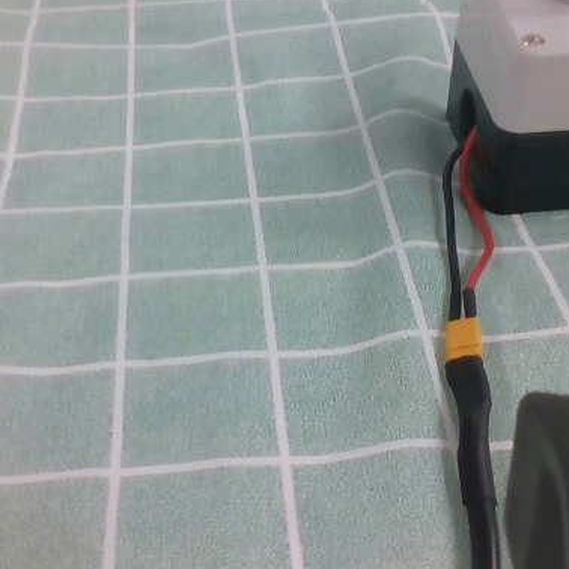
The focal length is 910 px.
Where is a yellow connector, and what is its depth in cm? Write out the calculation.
Position in the image: (461, 342)
Edges: (444, 340), (482, 340)
Span in the image = 482 − 444 = 38 px
Real span ≈ 1.1 cm
Depth = focal length × real span ÷ span in the image = 910 × 1.1 ÷ 38 = 26.3 cm
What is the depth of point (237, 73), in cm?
43.8
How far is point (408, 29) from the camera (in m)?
0.448
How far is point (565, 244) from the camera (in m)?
0.321
